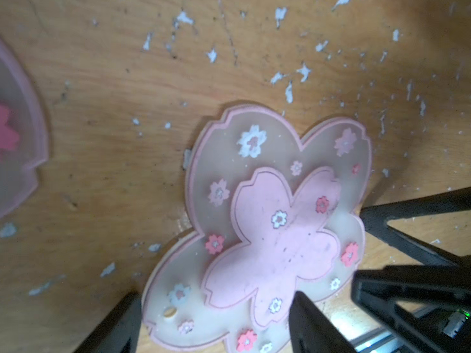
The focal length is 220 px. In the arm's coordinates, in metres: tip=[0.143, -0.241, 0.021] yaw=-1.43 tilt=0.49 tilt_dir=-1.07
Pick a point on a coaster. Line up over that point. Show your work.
Coaster: at (277, 232)
Where the gripper would land: (194, 279)
Error right in the picture ≈ 0.050 m
Error up in the picture ≈ 0.013 m
Picture right, in the arm's axes = (cos(yaw), sin(yaw)) = (cos(-1.43), sin(-1.43)) = (0.140, -0.990)
Picture up, in the arm's axes = (-sin(yaw), cos(yaw)) = (0.990, 0.140)
Move = error right × picture right + error up × picture up = 0.050 × (0.140, -0.990) + 0.013 × (0.990, 0.140) = (0.020, -0.048) m
Target = tip + move = (0.143, -0.241) + (0.020, -0.048) = (0.163, -0.289) m
Length of the move = √(0.020² + (-0.048)²) = 0.052 m
Lined up to begin with (within 0.02 m)? 0.052 ≥ 0.02, so no
